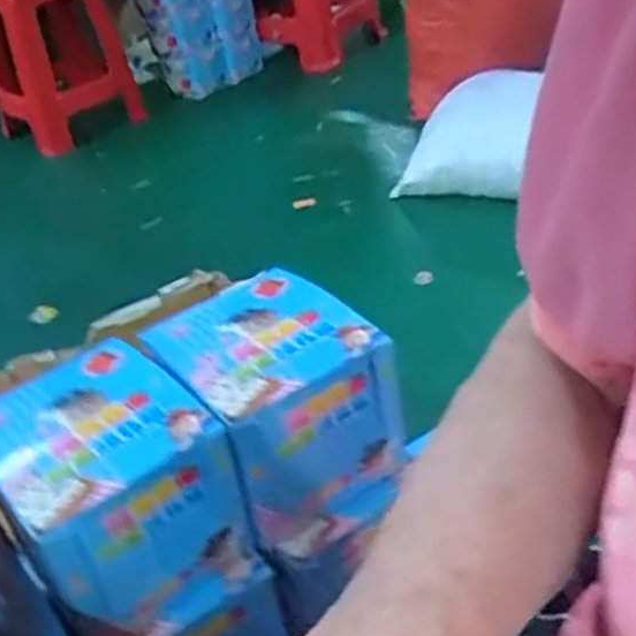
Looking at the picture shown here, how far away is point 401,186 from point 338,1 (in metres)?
1.059

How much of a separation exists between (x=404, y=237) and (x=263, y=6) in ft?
3.564

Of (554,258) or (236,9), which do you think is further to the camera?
(236,9)

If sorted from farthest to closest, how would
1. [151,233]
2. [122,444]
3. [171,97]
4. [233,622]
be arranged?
[171,97], [151,233], [233,622], [122,444]

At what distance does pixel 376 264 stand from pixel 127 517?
4.226 ft

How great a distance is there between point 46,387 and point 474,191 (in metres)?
1.385

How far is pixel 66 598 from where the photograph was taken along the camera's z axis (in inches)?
21.44

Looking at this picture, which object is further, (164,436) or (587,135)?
(164,436)

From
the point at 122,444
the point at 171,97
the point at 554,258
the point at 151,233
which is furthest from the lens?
the point at 171,97

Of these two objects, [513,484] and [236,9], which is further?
[236,9]

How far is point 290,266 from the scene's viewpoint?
1.828m

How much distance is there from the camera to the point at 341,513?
0.657 m

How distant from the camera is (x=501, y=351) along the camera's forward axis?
33.4 centimetres

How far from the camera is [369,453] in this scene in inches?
25.90

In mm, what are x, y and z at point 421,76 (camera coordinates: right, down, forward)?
(268, -629, 2162)

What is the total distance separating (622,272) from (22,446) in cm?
45.4

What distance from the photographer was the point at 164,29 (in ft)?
8.213

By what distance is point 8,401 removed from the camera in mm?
617

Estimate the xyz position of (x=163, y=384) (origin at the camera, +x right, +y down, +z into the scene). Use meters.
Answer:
(-0.115, 0.049, 0.602)

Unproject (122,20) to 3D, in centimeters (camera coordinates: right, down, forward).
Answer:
(-58.7, -89.3, 246.9)

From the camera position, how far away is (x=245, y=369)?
611 millimetres

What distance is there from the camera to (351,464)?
2.136ft

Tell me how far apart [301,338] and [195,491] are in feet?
0.467
